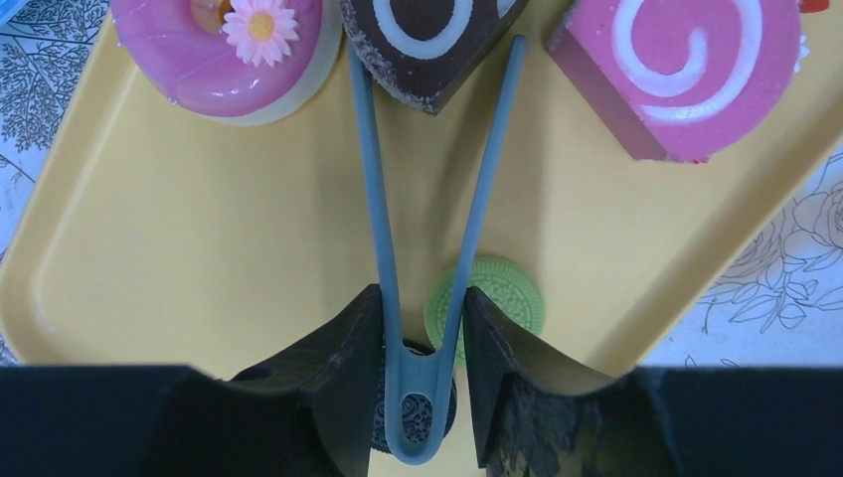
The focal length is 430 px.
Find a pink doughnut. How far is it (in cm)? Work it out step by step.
Pixel: (229, 50)
Edge pixels: (136, 63), (334, 63)
Size in pixels = 334 - 136 = 198 px
True size ≈ 5.8 cm
Depth = focal length × true size / size in pixels = 430 × 5.8 / 198 = 12.6 cm
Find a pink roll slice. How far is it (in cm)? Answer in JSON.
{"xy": [687, 70], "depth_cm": 11.1}
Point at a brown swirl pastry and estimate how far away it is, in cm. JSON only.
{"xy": [427, 41], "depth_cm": 10.8}
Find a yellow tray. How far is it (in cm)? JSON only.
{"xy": [199, 248], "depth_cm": 17.2}
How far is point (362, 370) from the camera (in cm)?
9.5
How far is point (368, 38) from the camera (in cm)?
10.8
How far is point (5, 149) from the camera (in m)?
0.173
